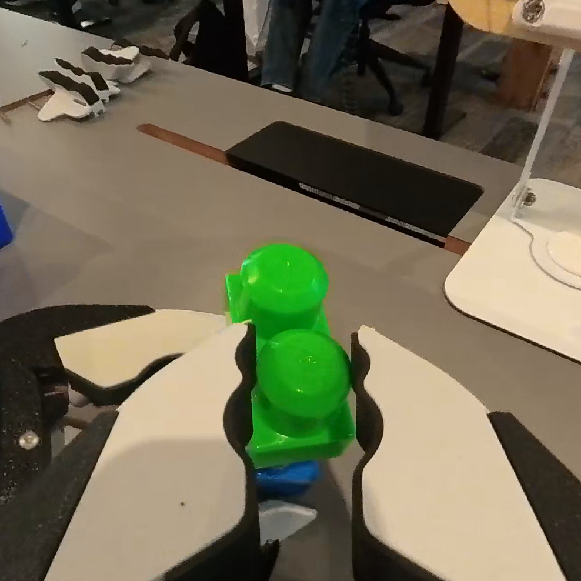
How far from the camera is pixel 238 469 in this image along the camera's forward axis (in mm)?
76

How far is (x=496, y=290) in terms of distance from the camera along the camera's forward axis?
36.5 cm

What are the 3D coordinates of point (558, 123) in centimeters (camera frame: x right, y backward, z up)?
(121.5, -224.9, 71.7)

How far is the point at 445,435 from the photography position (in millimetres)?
83

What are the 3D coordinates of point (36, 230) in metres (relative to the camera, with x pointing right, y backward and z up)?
(-0.220, -0.436, 0.046)

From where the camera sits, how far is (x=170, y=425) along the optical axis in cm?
8.7

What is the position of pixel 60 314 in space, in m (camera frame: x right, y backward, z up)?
(-0.090, -0.191, -0.012)

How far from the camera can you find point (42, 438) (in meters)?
0.160

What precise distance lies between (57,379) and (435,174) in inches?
16.68

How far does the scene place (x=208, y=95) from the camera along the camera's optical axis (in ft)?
2.144

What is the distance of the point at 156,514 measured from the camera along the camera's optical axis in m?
0.068

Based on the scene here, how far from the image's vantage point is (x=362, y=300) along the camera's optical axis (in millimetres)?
364

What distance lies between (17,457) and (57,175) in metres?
0.411

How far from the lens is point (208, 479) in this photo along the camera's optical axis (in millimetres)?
74
